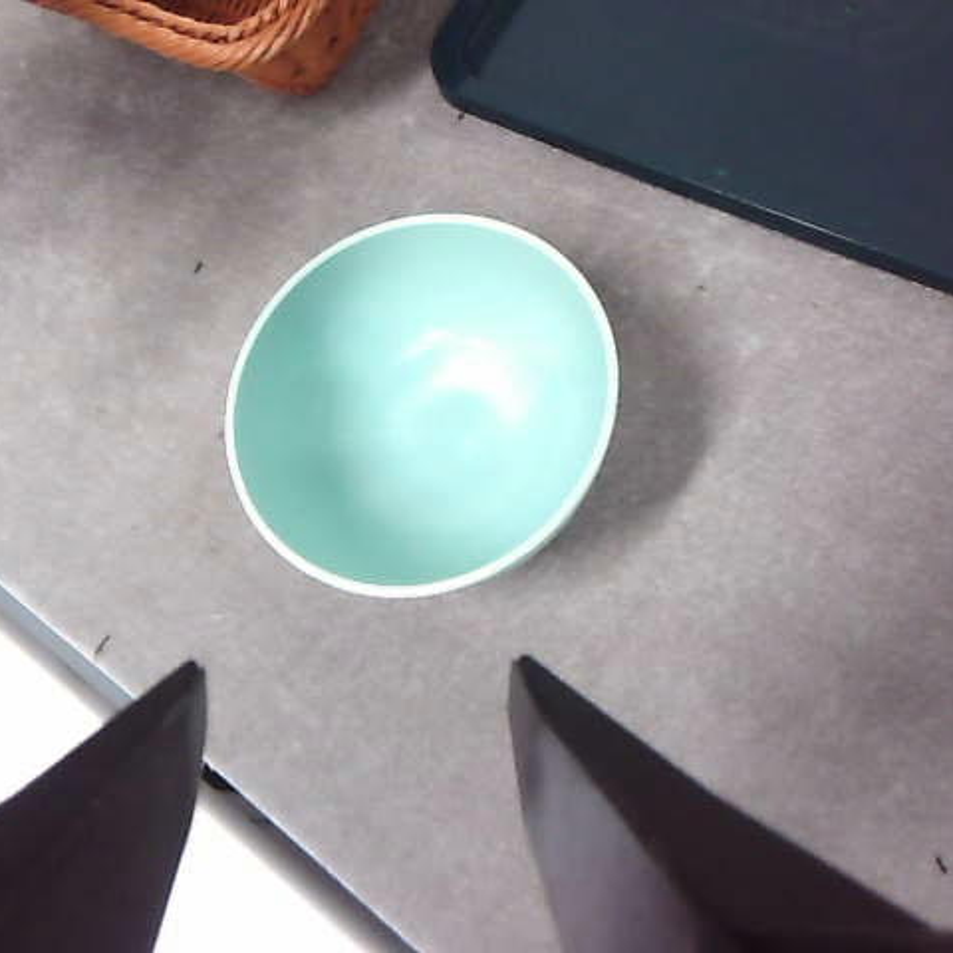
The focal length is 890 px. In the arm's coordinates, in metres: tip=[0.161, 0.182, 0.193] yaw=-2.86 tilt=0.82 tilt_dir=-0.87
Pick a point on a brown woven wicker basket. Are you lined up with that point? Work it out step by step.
Brown woven wicker basket: at (286, 44)
Where the gripper would land if lowered straight down: (578, 757)
Error right in the image ≈ -0.072 m
Error up in the image ≈ 0.240 m
Image right, in the arm's axes = (cos(yaw), sin(yaw)) = (cos(-2.86), sin(-2.86)) = (-0.961, -0.278)
Image up, in the arm's axes = (-sin(yaw), cos(yaw)) = (0.278, -0.961)
Move = error right × image right + error up × image up = -0.072 × (-0.961, -0.278) + 0.240 × (0.278, -0.961) = (0.136, -0.211) m
New position = tip + move = (0.161, 0.182) + (0.136, -0.211) = (0.297, -0.029) m
Distance to move = √(0.136² + (-0.211)²) = 0.251 m
Lined up (within 0.02 m)? 0.251 ≥ 0.02, so no
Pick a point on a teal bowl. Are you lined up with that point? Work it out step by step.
Teal bowl: at (423, 392)
Where the gripper would land if lowered straight down: (578, 757)
Error right in the image ≈ -0.042 m
Error up in the image ≈ 0.125 m
Image right, in the arm's axes = (cos(yaw), sin(yaw)) = (cos(-2.86), sin(-2.86)) = (-0.961, -0.278)
Image up, in the arm's axes = (-sin(yaw), cos(yaw)) = (0.278, -0.961)
Move = error right × image right + error up × image up = -0.042 × (-0.961, -0.278) + 0.125 × (0.278, -0.961) = (0.075, -0.108) m
New position = tip + move = (0.161, 0.182) + (0.075, -0.108) = (0.236, 0.074) m
Distance to move = √(0.075² + (-0.108)²) = 0.131 m
Lined up (within 0.02 m)? 0.131 ≥ 0.02, so no
